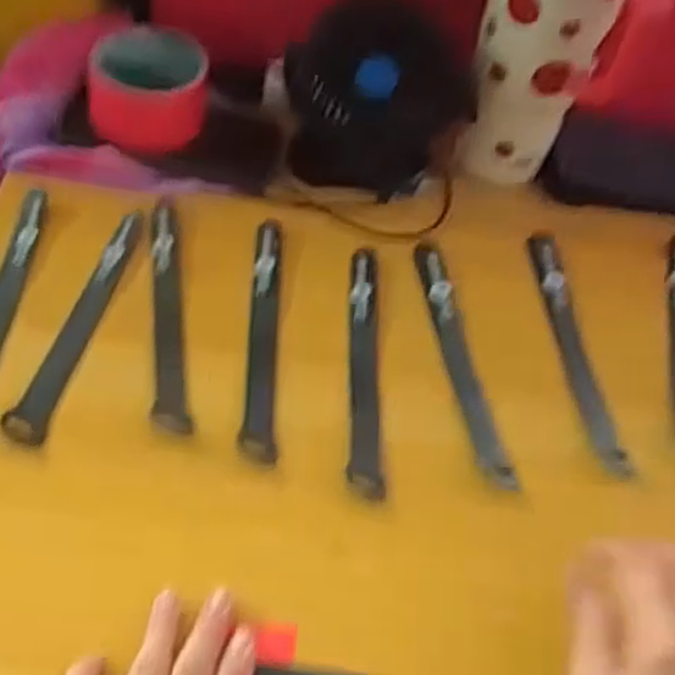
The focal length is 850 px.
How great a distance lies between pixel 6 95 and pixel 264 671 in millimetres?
472

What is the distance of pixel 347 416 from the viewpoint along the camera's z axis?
52.5 centimetres

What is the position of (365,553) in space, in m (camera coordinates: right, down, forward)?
(0.015, 0.119, 0.471)

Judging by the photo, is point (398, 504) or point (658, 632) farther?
point (398, 504)

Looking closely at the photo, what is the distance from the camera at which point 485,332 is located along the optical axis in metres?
0.591

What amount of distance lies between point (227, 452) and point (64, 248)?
0.196 meters

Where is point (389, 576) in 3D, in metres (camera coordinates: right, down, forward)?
(0.028, 0.129, 0.465)

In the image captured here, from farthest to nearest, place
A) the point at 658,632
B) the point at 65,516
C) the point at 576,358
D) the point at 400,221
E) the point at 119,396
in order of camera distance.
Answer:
the point at 400,221 → the point at 576,358 → the point at 119,396 → the point at 65,516 → the point at 658,632

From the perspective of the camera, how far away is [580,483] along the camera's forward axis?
51.2cm

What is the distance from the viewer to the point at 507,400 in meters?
0.551

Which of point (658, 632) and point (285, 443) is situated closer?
point (658, 632)

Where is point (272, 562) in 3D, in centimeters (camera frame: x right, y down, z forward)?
(-3.6, 12.3, 46.6)

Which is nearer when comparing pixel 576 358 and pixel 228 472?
pixel 228 472

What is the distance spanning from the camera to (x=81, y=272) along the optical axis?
0.567 metres

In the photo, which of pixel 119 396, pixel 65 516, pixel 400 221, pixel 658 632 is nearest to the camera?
pixel 658 632

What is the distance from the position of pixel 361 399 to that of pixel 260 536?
0.111 meters

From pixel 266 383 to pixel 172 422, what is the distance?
0.065 meters

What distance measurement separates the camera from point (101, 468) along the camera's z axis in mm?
486

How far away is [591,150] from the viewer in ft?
2.195

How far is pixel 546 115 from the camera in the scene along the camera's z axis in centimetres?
63.6

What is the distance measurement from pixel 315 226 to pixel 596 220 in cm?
22.3

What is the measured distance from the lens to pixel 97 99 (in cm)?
61.6

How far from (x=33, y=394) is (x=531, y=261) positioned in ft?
1.189
